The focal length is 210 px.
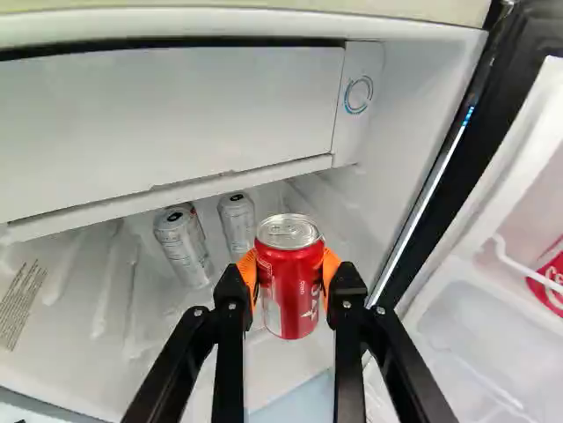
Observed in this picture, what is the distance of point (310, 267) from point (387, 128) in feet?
0.633

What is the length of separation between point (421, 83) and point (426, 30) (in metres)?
0.076

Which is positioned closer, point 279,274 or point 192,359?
point 192,359

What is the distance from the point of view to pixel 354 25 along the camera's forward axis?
0.114m

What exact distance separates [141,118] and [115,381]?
0.330 metres

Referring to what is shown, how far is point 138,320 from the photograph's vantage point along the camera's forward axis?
1.214ft

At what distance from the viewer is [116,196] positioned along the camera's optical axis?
18.7 centimetres

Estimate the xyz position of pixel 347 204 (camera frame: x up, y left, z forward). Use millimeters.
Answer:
(27, -98, 357)

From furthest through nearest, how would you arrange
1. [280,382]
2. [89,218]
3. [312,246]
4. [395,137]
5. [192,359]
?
[280,382]
[395,137]
[89,218]
[312,246]
[192,359]

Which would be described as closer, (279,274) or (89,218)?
(279,274)

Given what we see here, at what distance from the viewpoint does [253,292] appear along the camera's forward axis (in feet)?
0.518

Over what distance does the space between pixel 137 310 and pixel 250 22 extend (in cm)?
46.4

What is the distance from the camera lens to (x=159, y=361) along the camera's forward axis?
0.096 meters

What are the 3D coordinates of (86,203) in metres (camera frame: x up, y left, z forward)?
(0.016, 0.179, 0.183)

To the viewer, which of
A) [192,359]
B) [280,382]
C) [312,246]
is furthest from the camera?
[280,382]

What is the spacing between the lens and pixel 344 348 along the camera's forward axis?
0.334 feet

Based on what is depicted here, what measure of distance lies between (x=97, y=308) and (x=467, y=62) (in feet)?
1.583

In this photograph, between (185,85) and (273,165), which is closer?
(185,85)

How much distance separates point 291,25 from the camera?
0.105m

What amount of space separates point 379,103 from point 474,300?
22.9cm

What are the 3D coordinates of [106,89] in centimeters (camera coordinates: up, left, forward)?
(9.0, 12.5, 14.0)

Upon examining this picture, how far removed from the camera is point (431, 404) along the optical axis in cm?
7.8

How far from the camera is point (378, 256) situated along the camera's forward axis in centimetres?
32.4
